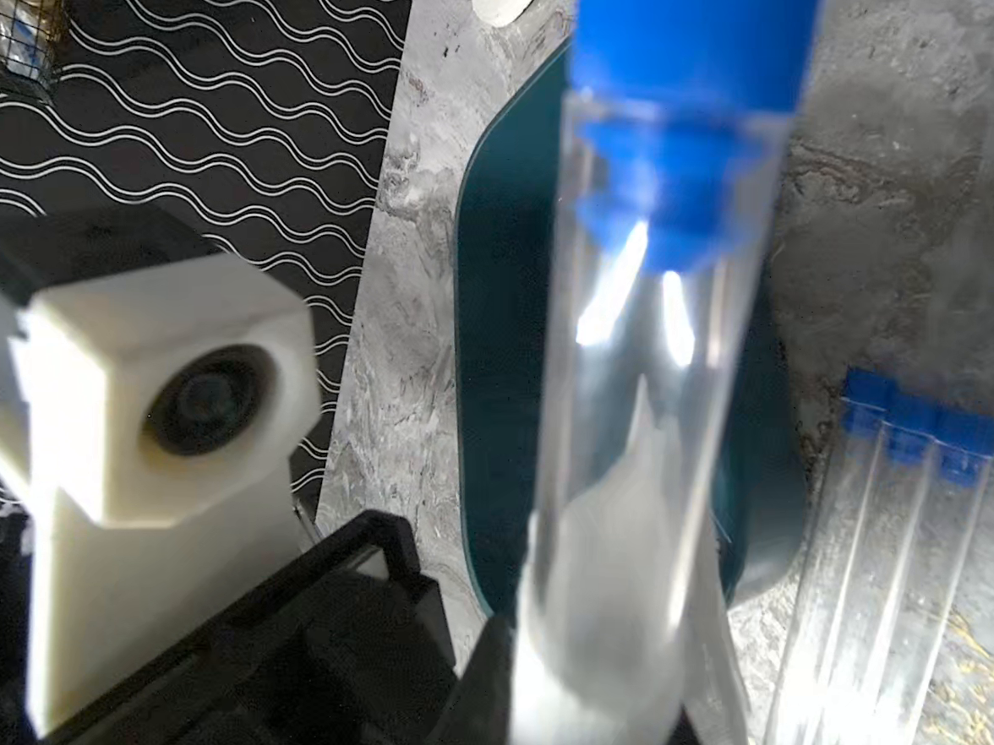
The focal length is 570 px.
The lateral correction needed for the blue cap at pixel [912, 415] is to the right.
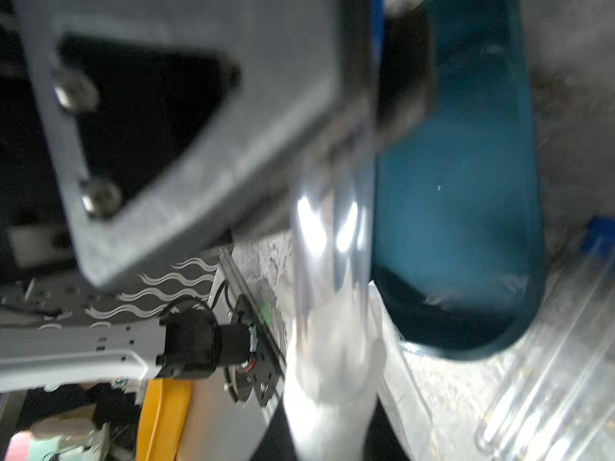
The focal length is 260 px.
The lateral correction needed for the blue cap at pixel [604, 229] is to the right.
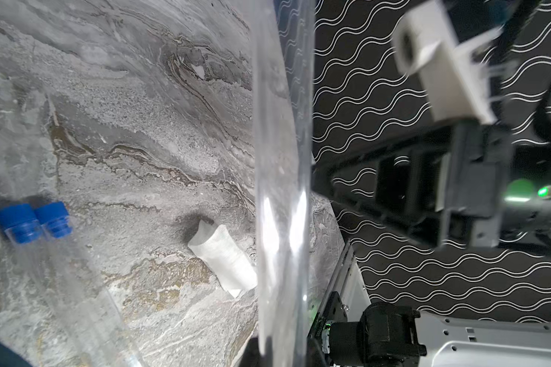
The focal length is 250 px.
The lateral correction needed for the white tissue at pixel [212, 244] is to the left.
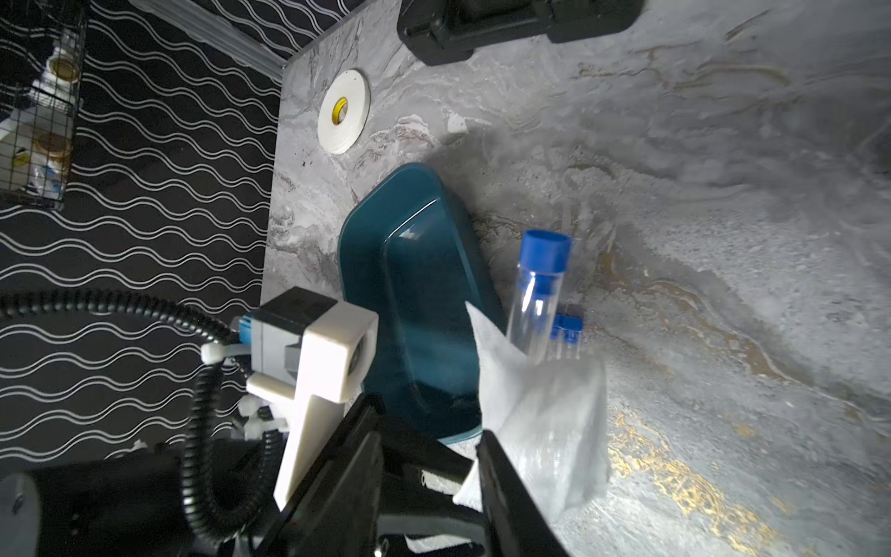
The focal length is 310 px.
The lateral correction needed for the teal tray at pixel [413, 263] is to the left.
